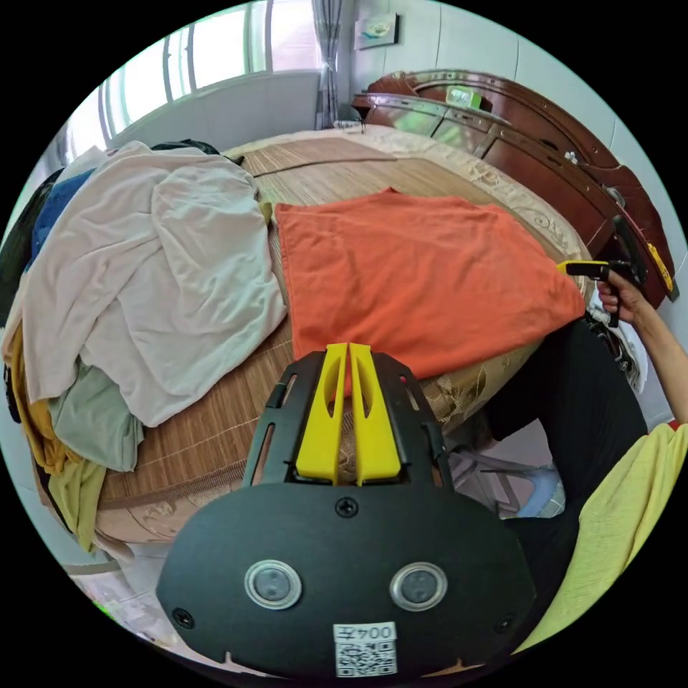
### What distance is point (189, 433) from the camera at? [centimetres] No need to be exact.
Approximately 17 centimetres.

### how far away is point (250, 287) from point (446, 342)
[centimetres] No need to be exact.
Approximately 25 centimetres.

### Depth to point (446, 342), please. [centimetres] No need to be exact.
Approximately 22 centimetres.

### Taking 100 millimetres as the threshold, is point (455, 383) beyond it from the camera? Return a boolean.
True

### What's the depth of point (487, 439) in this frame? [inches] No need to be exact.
Approximately 23 inches.

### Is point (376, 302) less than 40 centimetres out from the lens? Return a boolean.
True

